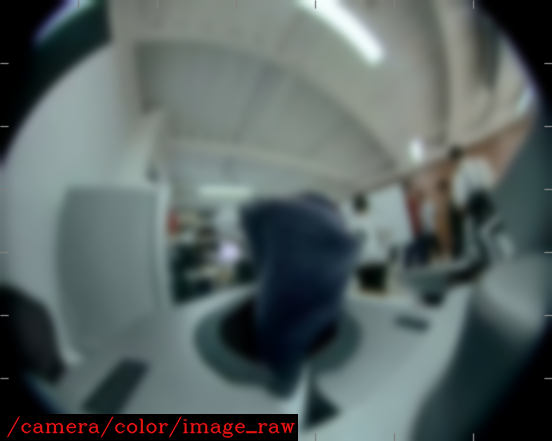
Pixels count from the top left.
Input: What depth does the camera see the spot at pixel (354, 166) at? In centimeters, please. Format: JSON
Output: {"value_cm": 347}
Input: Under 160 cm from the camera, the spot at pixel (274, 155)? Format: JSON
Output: {"value": false}
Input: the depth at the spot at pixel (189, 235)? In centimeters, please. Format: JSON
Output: {"value_cm": 279}
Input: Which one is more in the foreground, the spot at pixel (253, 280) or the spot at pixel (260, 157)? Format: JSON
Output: {"value": "spot at pixel (253, 280)"}
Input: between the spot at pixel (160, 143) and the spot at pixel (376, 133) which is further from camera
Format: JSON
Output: {"value": "spot at pixel (376, 133)"}
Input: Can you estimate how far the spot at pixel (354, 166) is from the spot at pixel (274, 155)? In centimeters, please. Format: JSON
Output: {"value_cm": 268}
